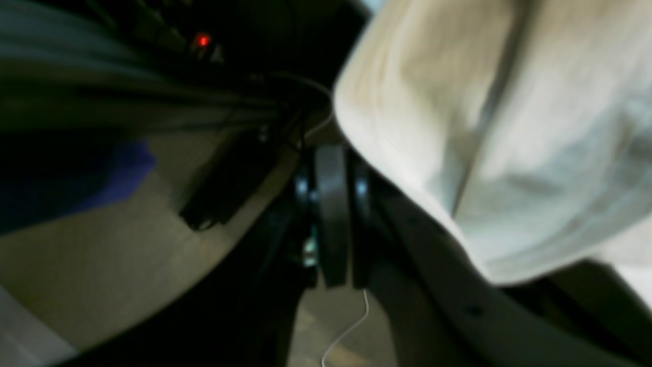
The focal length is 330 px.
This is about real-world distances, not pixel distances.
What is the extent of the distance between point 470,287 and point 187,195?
95.6cm

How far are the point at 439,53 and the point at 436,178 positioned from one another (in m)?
0.045

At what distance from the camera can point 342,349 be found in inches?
38.08

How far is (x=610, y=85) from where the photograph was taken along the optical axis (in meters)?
0.115

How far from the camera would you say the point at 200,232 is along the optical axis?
37.42 inches

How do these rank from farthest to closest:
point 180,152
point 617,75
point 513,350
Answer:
point 180,152
point 617,75
point 513,350

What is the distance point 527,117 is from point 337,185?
78mm

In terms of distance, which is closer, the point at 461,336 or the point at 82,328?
the point at 461,336

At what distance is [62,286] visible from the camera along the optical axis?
1032 mm

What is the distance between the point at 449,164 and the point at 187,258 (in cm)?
98.6

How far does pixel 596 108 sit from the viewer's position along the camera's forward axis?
11.6 cm

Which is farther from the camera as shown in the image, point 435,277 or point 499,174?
point 499,174

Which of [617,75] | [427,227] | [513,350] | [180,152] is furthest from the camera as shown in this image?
[180,152]

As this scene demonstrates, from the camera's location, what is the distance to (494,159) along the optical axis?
0.121 m

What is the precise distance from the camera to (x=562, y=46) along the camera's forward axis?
0.381ft

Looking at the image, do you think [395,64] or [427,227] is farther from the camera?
[395,64]

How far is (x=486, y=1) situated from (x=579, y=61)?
0.131ft

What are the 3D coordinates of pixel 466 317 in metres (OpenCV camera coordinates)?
(0.024, 0.023, 0.054)

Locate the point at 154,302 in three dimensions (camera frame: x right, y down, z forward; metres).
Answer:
(-0.518, 0.361, 1.022)

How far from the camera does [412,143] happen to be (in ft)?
0.407

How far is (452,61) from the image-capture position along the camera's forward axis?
120 mm

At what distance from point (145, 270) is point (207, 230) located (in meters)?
0.239

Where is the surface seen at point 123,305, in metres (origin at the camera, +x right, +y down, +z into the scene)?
(-0.616, 0.373, 1.034)
